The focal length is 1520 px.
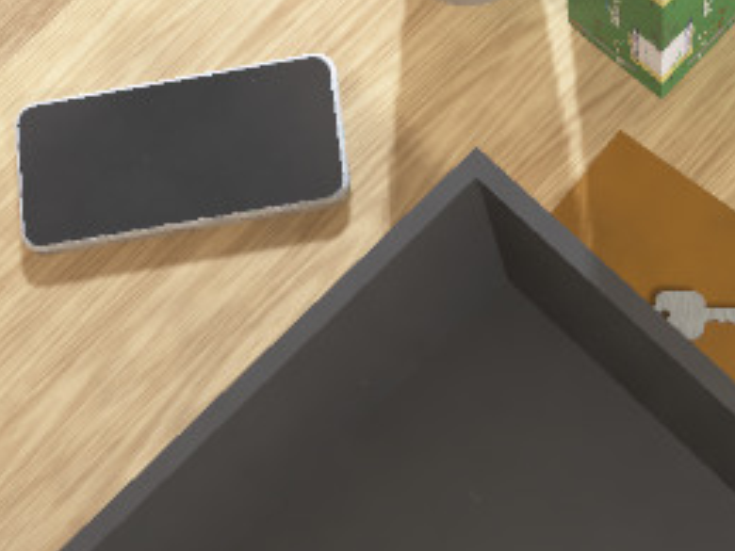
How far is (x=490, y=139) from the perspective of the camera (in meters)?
0.643

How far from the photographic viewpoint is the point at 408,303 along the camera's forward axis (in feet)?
1.810

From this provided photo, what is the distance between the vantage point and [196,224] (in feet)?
2.127

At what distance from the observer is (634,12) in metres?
0.582

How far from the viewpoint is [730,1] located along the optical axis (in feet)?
2.012

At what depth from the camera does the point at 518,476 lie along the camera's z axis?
23.44 inches

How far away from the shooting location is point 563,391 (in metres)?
0.602
